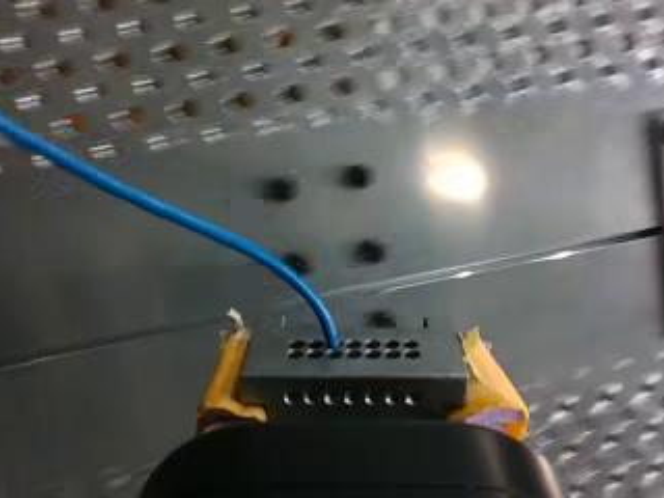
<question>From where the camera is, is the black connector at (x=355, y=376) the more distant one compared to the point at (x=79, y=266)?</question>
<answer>No.</answer>
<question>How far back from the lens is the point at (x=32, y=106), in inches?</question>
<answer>9 inches.</answer>
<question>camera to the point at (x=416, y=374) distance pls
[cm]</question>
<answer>11 centimetres.</answer>
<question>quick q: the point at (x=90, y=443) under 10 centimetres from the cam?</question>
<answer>No.</answer>
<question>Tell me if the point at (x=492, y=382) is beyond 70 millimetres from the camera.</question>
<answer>Yes.</answer>
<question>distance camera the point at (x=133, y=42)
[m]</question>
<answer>0.22 metres.</answer>
